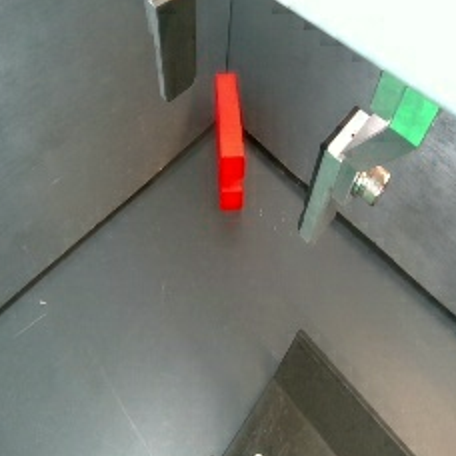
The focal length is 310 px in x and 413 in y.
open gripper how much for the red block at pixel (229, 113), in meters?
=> about 0.025 meters
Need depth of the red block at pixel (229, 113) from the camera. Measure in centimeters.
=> about 32.7 centimeters
